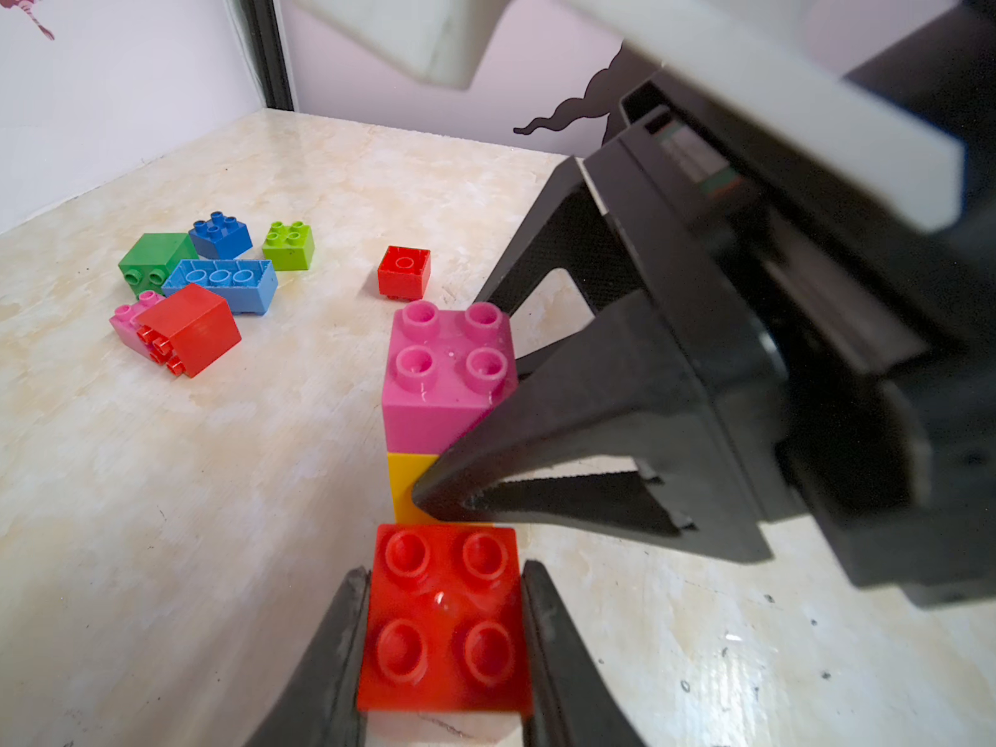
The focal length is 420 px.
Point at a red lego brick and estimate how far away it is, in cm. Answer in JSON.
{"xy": [445, 620], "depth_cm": 8.2}
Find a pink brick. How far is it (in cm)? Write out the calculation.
Location: (447, 370)
Edge pixels: (447, 449), (452, 310)
Size in the image = sqrt((452 - 447)^2 + (449 - 310)^2) = 139 px
Physical size ≈ 3.4 cm
Distance = focal length * physical size / size in the image = 420 * 3.4 / 139 = 10.3 cm
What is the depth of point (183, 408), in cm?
23.5
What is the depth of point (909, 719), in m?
0.150
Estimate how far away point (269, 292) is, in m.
0.292
